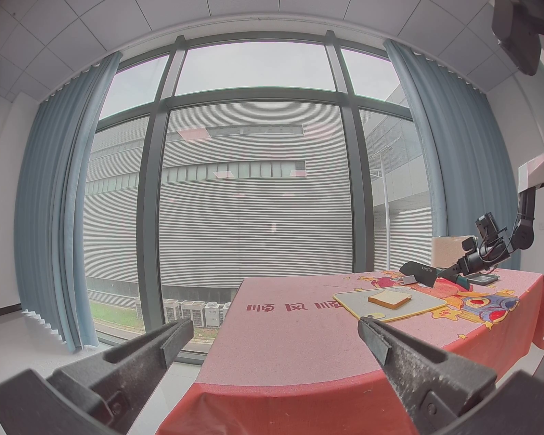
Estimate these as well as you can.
The estimated depth of the spot at pixel column 301, row 194 from the camera is 124 cm.
Going straight from the spot at pixel column 224, row 391 to the spot at pixel column 245, row 368 covers 5 cm.
Measured point to point, the spot at pixel column 301, row 194 and the spot at pixel column 379, row 95 are 125 cm apart.
